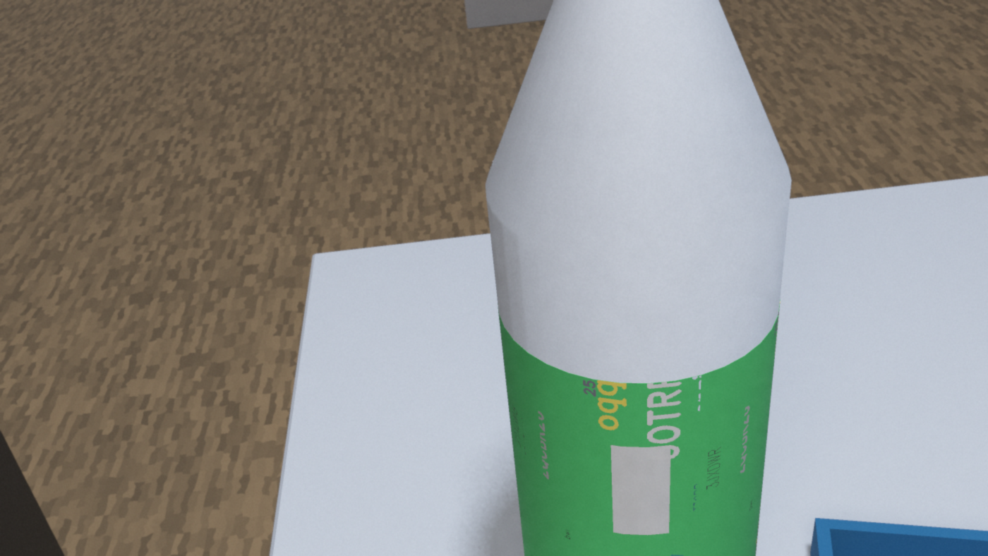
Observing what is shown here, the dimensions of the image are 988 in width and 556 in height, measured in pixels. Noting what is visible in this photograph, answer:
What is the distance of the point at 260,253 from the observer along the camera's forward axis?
2358 millimetres

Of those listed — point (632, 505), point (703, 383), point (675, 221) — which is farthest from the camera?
point (632, 505)

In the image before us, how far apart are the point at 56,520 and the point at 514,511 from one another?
153.5 centimetres

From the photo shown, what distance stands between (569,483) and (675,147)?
102 millimetres

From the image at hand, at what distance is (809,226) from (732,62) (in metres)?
0.366

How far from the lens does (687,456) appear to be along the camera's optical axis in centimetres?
25.1

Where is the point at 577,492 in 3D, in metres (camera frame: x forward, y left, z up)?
(0.265, -0.023, -0.058)

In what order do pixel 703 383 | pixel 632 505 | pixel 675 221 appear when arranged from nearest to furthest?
1. pixel 675 221
2. pixel 703 383
3. pixel 632 505

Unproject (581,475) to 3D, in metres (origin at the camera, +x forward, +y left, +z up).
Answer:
(0.260, -0.023, -0.053)

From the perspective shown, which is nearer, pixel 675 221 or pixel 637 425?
pixel 675 221

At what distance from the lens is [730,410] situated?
24.8cm

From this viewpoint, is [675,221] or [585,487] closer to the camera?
[675,221]

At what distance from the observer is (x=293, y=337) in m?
2.067

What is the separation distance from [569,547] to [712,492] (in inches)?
1.82

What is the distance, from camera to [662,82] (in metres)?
0.208

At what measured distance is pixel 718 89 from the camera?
8.38 inches

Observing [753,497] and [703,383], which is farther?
[753,497]

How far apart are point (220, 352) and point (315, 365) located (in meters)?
1.630

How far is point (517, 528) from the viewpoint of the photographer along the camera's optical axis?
0.395 metres

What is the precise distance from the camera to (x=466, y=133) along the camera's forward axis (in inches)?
110.21

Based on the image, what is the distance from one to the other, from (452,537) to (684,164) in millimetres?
231

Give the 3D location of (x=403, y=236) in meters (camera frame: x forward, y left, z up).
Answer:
(2.364, 0.220, 0.100)

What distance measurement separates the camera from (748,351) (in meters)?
0.241
